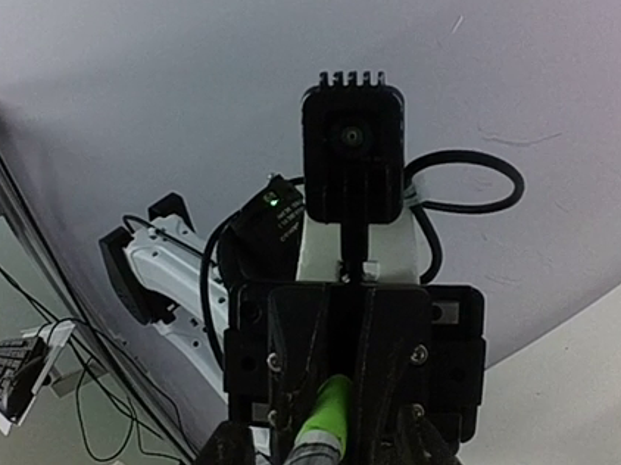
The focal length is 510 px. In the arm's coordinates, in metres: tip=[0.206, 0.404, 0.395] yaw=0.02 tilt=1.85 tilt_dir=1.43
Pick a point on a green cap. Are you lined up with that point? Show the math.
Green cap: pixel (328, 417)
Spot straight below the gripper: (332, 439)
Gap right in the picture: about -0.002 m
Gap up in the picture: about 0.014 m
Picture right, in the arm's axes = (cos(yaw), sin(yaw)) = (cos(0.02), sin(0.02)) = (1.000, 0.020)
Picture up, in the arm's axes = (-sin(yaw), cos(yaw)) = (-0.020, 1.000)
Move = gap right * picture right + gap up * picture up = -0.002 * (1.000, 0.020) + 0.014 * (-0.020, 1.000) = (-0.002, 0.014) m
Goal = tip + move = (0.206, 0.404) + (-0.002, 0.014) = (0.204, 0.418) m
Distance to move = sqrt((-0.002)^2 + 0.014^2) = 0.014 m
Lined up (within 0.02 m)? 0.014 < 0.02, so yes
